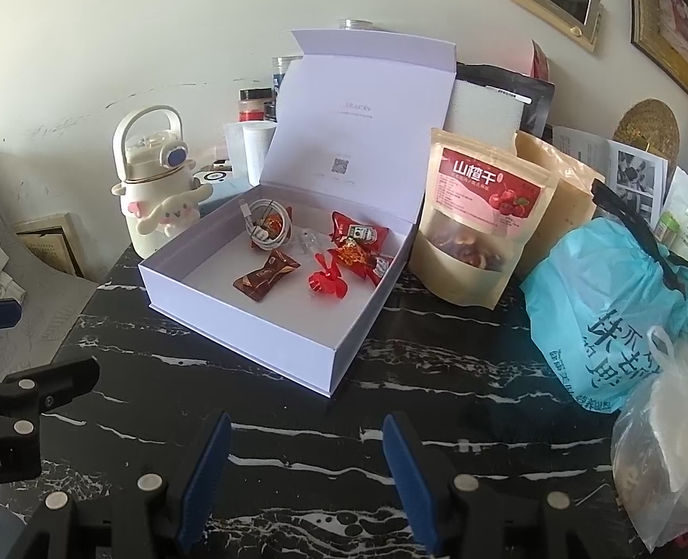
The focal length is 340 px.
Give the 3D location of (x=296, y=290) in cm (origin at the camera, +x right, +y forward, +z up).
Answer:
(-5.0, 35.5, -1.2)

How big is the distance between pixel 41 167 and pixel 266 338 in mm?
884

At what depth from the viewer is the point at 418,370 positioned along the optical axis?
0.963ft

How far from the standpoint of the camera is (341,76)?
40.4 cm

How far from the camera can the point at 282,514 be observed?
18.2 cm

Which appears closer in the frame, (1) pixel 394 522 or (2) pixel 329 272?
(1) pixel 394 522

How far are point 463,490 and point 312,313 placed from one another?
0.890ft

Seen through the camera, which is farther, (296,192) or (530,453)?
(296,192)

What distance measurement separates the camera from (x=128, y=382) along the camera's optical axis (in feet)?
0.807

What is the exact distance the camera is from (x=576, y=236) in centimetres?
27.5

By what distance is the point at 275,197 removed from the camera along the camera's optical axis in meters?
0.445

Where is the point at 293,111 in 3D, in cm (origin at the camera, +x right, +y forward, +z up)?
(-6.3, 42.4, 23.8)

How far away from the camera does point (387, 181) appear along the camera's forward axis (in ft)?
1.288

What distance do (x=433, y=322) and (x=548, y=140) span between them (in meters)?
0.401

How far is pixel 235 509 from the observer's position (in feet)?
0.590

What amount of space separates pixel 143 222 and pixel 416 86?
1.200 feet

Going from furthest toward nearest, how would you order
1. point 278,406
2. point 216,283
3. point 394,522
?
1. point 216,283
2. point 278,406
3. point 394,522

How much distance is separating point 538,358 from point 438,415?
0.502ft

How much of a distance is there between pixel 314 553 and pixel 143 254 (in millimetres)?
372

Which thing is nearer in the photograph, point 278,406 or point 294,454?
point 294,454

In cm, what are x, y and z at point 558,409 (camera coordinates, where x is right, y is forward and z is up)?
(22.2, 26.9, -11.9)

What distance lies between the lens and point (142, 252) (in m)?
0.360

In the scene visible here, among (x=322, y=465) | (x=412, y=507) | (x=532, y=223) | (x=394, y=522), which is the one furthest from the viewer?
(x=532, y=223)
